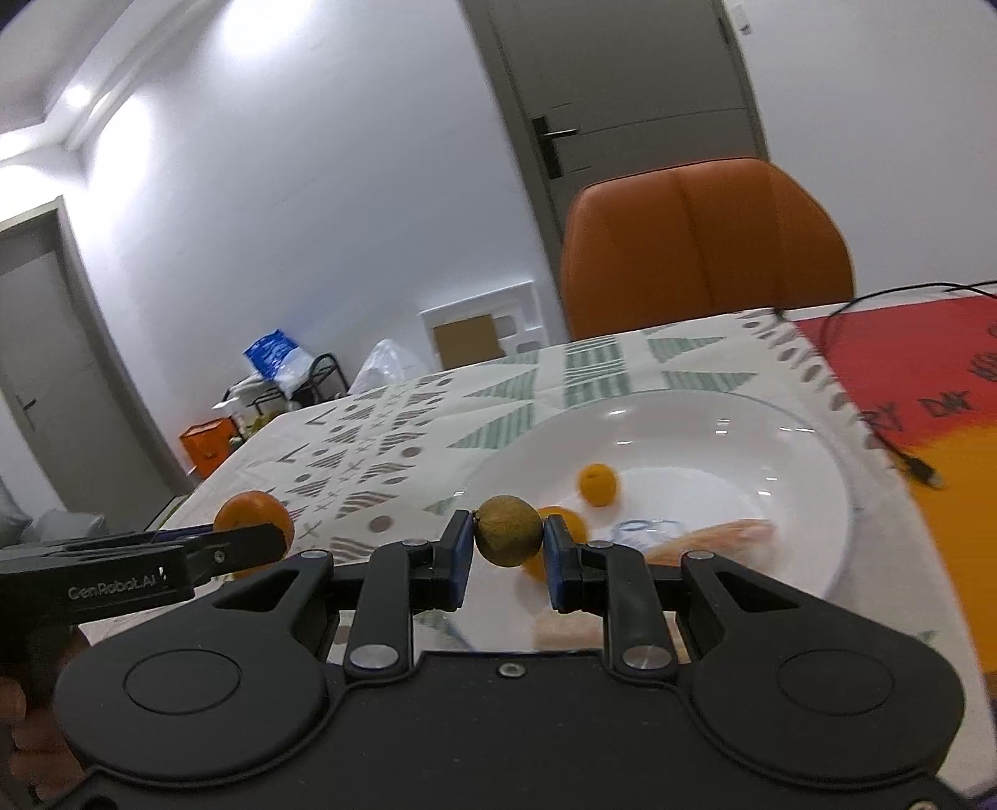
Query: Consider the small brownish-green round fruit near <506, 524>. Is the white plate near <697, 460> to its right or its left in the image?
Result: right
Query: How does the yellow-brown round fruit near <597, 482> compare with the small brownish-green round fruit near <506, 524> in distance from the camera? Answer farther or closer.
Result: farther
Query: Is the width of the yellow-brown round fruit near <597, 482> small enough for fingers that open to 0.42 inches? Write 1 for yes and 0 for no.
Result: 0
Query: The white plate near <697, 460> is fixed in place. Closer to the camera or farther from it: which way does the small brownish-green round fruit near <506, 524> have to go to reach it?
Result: farther
